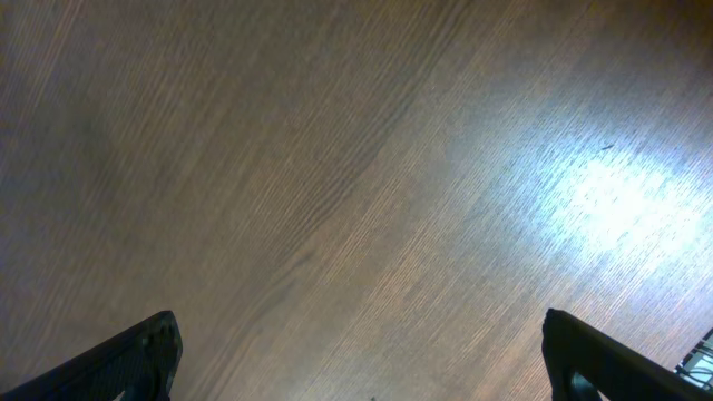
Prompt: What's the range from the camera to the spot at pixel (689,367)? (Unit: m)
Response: 0.363

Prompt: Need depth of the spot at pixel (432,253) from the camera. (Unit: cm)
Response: 34.2

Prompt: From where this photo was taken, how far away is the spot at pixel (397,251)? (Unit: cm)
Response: 34.1

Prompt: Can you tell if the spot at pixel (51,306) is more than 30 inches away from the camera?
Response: no

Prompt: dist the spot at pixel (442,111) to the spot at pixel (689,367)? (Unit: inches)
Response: 14.2

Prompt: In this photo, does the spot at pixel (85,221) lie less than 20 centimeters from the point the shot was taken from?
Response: no

